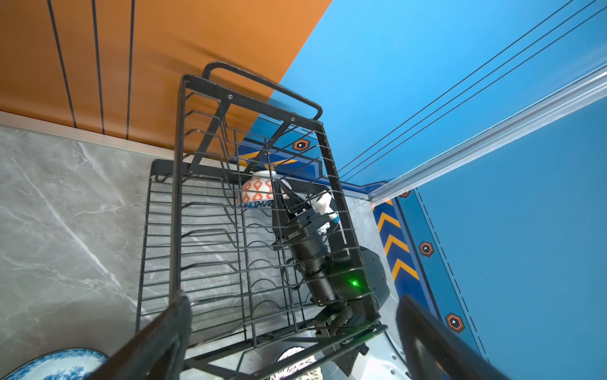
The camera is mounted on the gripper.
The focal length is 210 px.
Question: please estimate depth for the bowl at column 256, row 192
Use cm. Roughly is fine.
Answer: Around 37 centimeters

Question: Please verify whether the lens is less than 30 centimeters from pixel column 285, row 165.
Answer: No

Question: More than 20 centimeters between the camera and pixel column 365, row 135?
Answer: Yes

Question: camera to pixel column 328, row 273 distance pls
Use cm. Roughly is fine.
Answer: Around 32 centimeters

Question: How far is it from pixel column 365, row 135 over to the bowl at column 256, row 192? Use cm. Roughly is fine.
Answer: Around 32 centimeters

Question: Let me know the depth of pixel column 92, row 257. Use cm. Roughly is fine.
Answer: Around 31 centimeters

